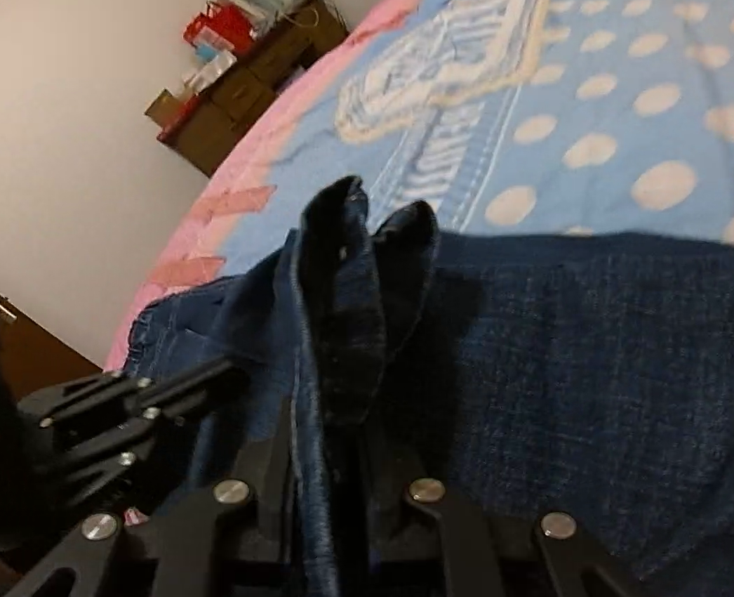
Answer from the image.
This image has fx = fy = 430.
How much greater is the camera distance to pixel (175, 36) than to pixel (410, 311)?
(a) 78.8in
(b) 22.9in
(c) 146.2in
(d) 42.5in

a

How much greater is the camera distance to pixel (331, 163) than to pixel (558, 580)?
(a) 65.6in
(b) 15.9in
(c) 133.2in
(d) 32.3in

b

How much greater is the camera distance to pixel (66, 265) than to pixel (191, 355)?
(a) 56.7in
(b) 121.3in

a

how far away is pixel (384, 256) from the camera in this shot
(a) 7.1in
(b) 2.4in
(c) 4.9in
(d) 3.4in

c

